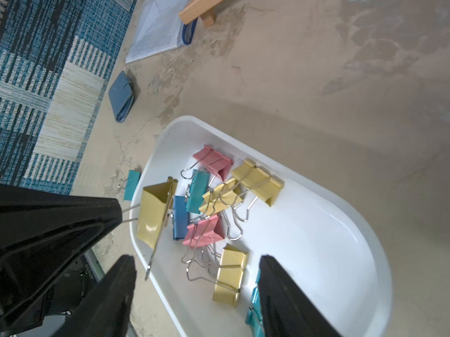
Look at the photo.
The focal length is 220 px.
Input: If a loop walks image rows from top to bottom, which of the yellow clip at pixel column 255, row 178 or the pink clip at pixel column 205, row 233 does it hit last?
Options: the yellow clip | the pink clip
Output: the pink clip
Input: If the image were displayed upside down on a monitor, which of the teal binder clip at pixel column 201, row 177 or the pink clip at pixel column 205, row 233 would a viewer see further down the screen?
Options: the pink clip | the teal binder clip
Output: the teal binder clip
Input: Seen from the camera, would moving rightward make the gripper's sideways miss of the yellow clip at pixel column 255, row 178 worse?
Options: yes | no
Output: no
